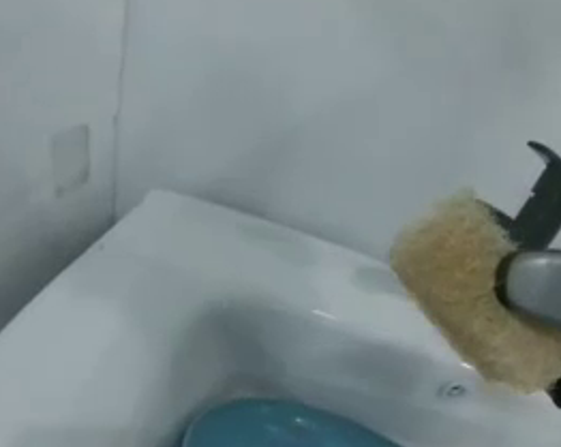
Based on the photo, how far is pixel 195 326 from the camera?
0.659ft

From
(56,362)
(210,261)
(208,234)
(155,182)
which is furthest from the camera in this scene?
(155,182)

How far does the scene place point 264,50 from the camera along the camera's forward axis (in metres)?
0.311

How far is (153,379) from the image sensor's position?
15.1cm

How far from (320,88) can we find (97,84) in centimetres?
20.2

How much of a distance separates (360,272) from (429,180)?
0.405 feet

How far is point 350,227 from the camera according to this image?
1.211ft

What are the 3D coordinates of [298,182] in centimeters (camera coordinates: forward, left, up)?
(35.5, -1.9, 4.3)

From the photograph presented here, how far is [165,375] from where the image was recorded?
159mm

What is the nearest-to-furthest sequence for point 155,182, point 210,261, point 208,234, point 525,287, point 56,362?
point 525,287 → point 56,362 → point 210,261 → point 208,234 → point 155,182

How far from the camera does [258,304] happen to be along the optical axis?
0.244 metres

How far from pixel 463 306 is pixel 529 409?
29.5cm

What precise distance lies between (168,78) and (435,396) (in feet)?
1.330

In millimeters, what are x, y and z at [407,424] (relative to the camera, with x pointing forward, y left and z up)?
(280, -139, -196)

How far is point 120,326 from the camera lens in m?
0.172

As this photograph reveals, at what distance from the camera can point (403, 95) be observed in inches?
12.62

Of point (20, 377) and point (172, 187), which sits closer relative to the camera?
point (20, 377)

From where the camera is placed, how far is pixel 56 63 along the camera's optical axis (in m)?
0.217

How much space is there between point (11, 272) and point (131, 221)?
11.0 cm

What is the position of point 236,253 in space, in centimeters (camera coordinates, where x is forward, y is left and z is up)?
(28.5, 3.8, -2.5)

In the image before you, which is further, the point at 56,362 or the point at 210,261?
the point at 210,261

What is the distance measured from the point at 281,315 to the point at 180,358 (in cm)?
9.5

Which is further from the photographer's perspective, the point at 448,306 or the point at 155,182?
the point at 155,182
